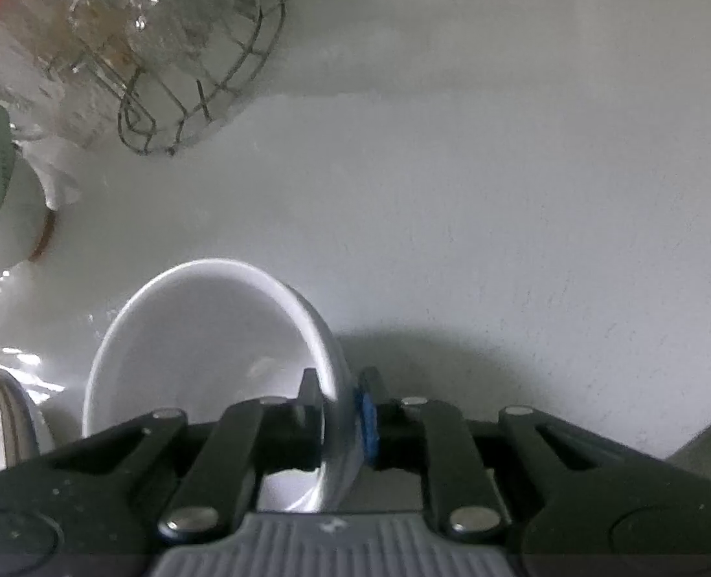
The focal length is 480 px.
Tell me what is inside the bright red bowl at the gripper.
The bowl at the gripper is white, not red, and no contents are visible in it.
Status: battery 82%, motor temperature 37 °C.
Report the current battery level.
82%
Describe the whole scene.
A black two-fingered gripper is holding the rim of a white bowl over a pale, glossy surface. A wire rack with clear, glassy-looking items sits at the upper left, and other partly visible objects are along the left edge. Much of the surface on the right is empty.
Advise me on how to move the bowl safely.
Grip the rim firmly and keep it level.
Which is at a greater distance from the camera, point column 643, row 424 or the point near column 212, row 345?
The point near column 212, row 345 is more distant.
